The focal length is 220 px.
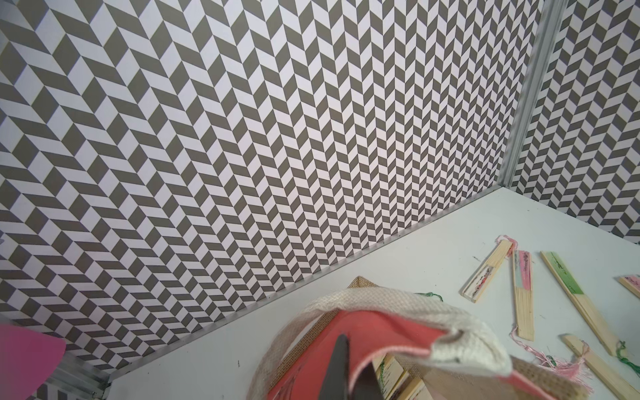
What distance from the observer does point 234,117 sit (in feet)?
1.16

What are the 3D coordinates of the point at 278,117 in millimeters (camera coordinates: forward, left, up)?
(382, 101, 155)

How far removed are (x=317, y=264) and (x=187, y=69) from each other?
436 mm

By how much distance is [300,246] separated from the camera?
526mm

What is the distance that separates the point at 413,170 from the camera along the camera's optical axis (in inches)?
22.40

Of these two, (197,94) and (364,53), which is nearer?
(197,94)

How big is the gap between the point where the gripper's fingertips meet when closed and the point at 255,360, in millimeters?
428

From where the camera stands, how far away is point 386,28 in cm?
38.9

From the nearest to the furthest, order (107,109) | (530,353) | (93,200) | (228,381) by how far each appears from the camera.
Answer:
1. (107,109)
2. (93,200)
3. (530,353)
4. (228,381)

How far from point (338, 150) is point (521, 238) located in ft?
1.64

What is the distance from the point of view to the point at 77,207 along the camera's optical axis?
318mm

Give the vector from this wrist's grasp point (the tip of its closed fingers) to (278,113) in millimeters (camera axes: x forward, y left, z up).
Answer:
(284, 101, 211)

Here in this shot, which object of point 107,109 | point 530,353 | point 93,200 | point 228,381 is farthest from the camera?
point 228,381

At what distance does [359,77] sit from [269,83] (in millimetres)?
162

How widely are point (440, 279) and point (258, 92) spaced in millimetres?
502

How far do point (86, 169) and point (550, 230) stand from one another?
0.92 meters

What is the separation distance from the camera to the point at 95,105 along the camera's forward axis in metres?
0.28

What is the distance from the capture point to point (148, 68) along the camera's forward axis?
289mm

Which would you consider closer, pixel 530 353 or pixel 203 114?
pixel 203 114

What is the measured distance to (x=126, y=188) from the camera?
335 mm

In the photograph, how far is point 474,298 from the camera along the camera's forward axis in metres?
0.46

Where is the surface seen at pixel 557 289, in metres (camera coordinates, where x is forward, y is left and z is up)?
(0.448, -0.440, -0.140)

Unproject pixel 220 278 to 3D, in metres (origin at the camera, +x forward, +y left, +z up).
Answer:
(0.474, 0.252, -0.130)

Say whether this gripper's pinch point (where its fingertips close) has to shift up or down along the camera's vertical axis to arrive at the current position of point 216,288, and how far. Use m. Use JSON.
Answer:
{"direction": "down", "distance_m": 0.101}

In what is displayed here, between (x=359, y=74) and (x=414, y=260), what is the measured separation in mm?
407

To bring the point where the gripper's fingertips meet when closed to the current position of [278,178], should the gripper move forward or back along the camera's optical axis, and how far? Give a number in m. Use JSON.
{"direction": "forward", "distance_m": 0.334}

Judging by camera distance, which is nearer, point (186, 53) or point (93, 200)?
point (186, 53)
